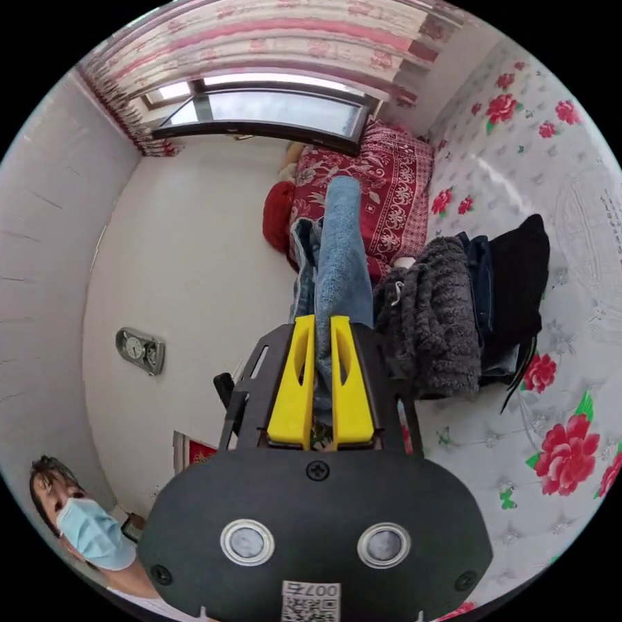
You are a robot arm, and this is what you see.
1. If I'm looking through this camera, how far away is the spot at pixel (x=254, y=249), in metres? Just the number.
1.432
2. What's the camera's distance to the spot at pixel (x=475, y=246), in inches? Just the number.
12.9
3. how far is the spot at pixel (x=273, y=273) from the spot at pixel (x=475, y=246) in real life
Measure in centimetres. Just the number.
130.4
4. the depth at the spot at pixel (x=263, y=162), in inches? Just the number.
56.2
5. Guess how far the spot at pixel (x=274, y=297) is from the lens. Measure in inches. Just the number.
56.8
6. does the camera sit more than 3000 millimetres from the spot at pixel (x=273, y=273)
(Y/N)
N.
